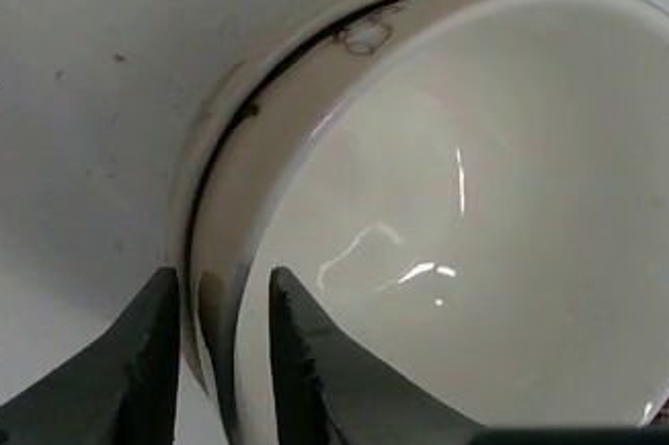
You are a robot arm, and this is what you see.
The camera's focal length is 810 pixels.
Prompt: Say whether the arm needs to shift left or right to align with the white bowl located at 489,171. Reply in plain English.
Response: Compared with the jaws, the white bowl located at 489,171 is off to the right.

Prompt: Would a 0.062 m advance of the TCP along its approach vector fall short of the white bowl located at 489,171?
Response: no

